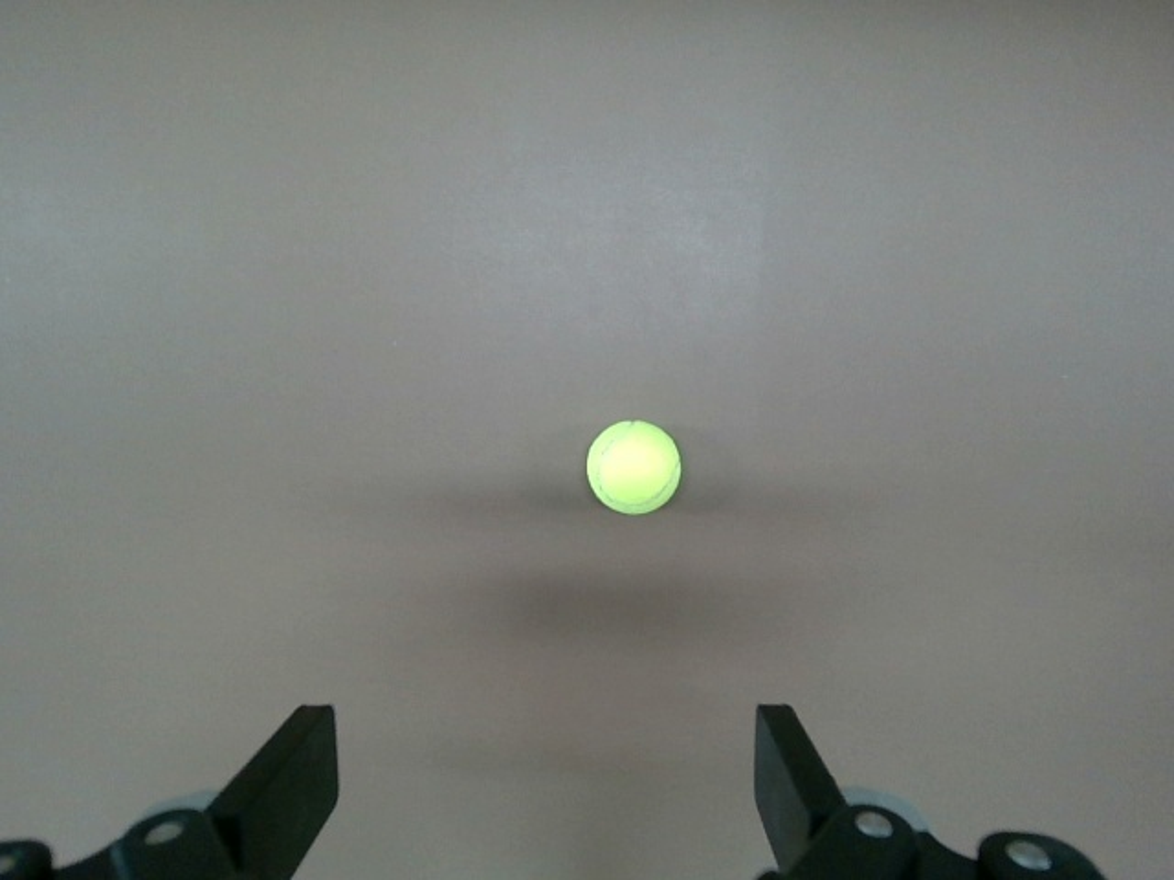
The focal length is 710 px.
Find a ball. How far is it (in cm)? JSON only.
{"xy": [635, 470], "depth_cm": 48.3}
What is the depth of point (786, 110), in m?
0.49
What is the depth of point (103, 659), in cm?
57.7
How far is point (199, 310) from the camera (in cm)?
53.2
